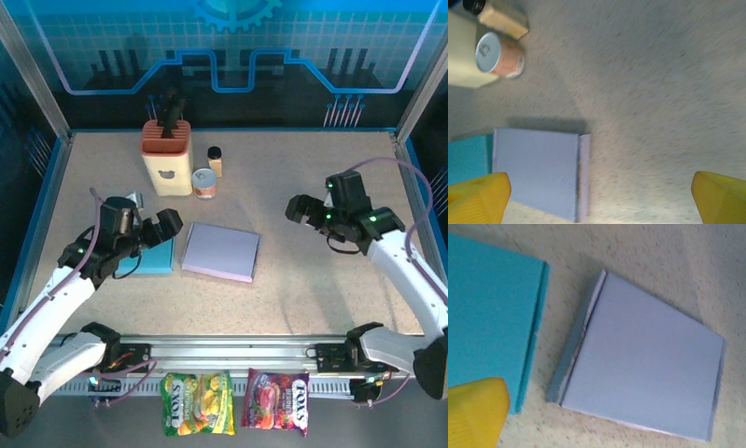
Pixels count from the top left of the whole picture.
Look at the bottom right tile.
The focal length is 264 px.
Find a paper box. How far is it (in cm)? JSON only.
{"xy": [641, 369], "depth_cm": 27.0}
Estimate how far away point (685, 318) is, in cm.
31.7
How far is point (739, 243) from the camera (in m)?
0.469
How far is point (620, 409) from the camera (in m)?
0.251
